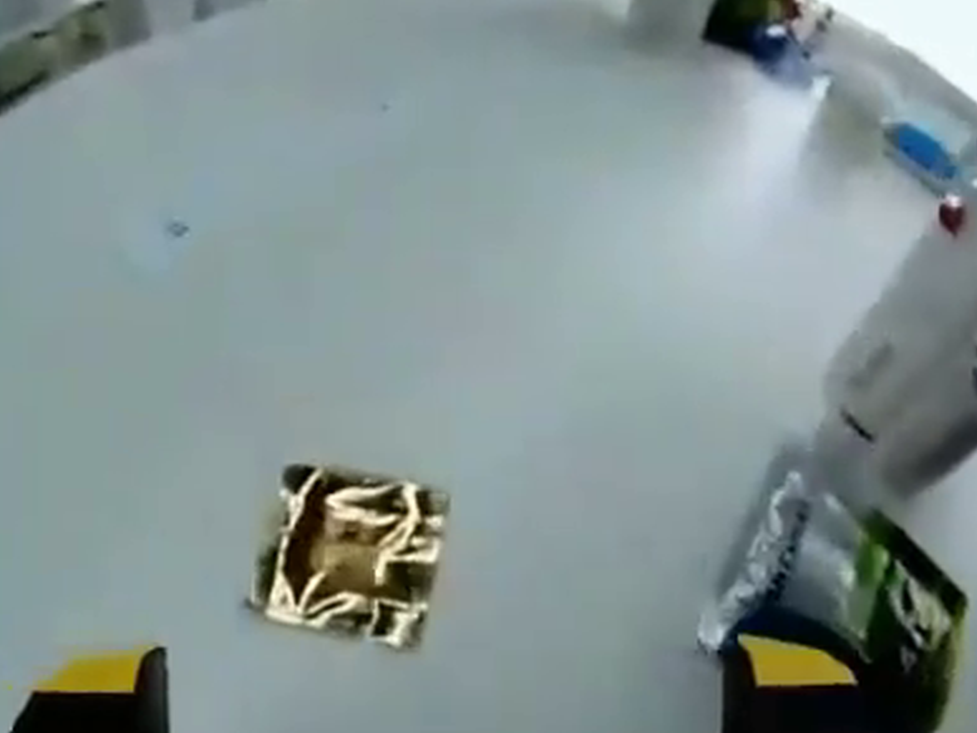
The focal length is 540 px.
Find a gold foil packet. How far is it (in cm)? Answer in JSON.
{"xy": [351, 552], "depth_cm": 18.8}
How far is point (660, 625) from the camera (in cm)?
17.3
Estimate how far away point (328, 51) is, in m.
0.480
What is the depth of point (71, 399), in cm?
22.0
